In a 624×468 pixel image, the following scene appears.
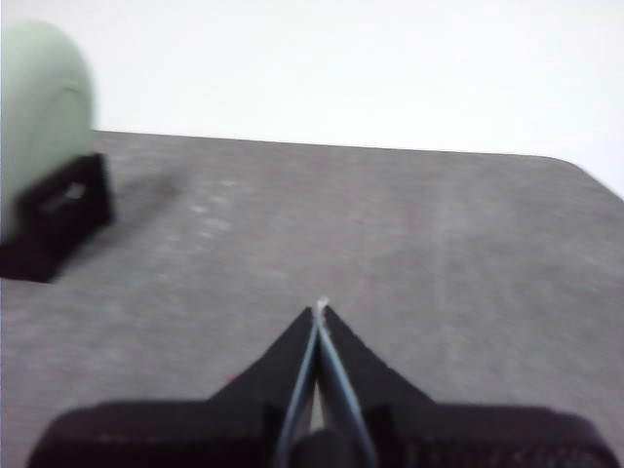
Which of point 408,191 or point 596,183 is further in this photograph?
point 596,183

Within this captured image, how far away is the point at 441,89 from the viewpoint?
0.693 m

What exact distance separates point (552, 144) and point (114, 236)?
67.3 cm

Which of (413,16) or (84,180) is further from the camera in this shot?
(413,16)

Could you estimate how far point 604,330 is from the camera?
0.363m

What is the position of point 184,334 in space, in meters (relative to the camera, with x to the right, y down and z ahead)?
(-0.101, 0.077, 0.331)

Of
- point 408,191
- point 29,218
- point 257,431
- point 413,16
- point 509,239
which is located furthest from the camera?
point 413,16

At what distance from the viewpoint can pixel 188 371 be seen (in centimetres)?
30.0

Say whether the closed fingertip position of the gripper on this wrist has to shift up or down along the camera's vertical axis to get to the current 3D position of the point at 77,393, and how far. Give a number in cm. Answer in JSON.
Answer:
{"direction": "down", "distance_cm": 7.6}

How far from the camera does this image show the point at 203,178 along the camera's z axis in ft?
1.945

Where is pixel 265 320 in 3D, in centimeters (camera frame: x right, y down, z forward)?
(-4.3, 7.0, 35.0)

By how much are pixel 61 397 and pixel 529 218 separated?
20.06 inches

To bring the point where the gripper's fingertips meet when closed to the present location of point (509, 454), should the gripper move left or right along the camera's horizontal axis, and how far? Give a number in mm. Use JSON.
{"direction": "right", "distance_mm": 23}

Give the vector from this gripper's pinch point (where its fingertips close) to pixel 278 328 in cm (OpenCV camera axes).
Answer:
(-3.2, 4.9, 20.9)

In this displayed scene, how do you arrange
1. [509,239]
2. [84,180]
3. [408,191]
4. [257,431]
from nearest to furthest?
[257,431] → [84,180] → [509,239] → [408,191]

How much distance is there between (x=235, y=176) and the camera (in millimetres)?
607

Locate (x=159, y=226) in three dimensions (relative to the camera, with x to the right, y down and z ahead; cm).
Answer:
(-17.2, -0.6, 47.3)

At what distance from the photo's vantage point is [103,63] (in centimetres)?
69.5

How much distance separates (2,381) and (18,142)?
17.2cm

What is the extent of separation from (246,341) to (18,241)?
0.209 m

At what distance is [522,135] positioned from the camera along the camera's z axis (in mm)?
725

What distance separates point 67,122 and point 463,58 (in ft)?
1.797

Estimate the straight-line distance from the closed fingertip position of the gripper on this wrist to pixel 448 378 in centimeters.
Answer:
21.0

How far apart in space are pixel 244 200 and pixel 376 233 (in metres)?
0.171

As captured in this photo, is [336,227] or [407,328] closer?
[407,328]

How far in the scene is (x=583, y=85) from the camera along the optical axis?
0.679 metres

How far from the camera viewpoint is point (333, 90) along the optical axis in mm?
700
